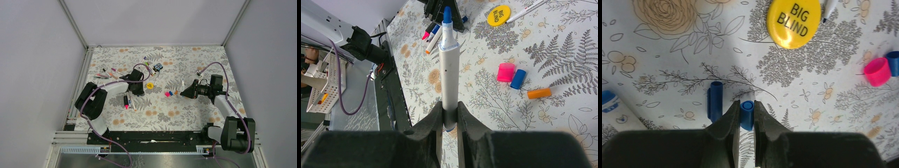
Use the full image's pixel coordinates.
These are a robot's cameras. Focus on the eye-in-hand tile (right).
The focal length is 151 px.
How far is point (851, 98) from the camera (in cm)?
20.6
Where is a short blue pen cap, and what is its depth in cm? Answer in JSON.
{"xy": [746, 113], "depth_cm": 12.4}
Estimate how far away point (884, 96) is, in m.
0.228
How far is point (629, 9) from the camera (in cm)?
9.8
